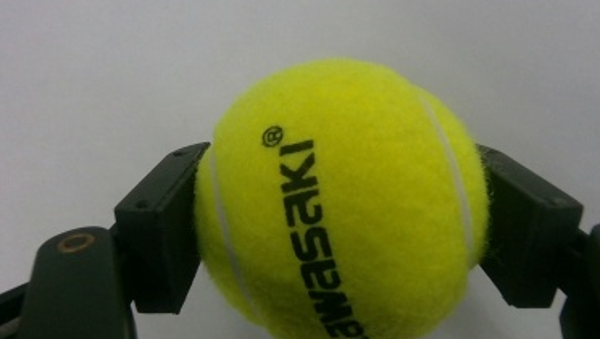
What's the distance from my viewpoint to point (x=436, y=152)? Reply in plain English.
Roughly 2.6 in.
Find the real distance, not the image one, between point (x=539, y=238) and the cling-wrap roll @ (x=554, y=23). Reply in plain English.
I can't spot any cling-wrap roll.
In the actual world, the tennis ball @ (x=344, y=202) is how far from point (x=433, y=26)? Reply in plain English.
Straight line: 4.6 in.
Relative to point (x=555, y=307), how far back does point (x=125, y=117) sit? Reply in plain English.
by 1.5 in
